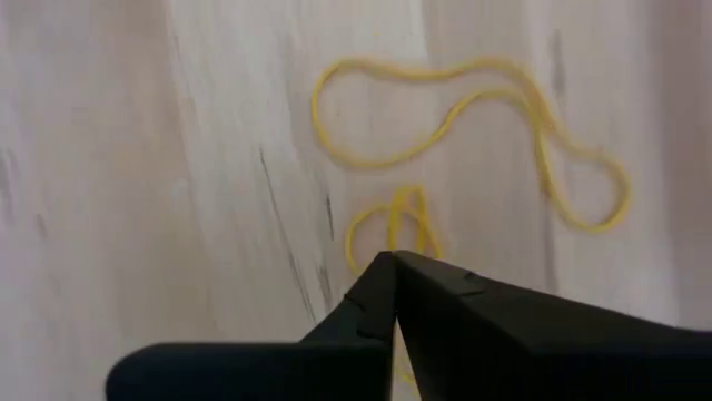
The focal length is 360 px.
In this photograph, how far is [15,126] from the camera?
0.110 meters

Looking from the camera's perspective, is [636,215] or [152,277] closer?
[152,277]

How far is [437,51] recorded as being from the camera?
0.136 m

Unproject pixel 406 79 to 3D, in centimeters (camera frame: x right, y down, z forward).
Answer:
(1.8, -4.6, 13.4)

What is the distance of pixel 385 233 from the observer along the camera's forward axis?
133 millimetres

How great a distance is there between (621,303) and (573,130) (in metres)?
0.077

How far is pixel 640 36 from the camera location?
15.3 cm

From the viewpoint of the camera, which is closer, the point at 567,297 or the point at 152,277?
the point at 152,277

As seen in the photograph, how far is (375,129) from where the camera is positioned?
0.432 ft

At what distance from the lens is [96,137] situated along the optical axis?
11.5 cm

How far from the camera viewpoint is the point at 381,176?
0.435ft

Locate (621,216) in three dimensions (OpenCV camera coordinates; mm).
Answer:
(112, 6, 153)

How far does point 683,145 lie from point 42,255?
0.251 meters

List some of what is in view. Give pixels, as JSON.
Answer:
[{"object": "pale yellow bands", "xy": [454, 115]}]

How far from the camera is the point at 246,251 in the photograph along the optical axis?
124 mm

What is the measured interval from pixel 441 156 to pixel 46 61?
0.134 m

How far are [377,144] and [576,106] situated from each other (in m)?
0.086

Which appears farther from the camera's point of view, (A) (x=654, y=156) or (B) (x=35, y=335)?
(A) (x=654, y=156)
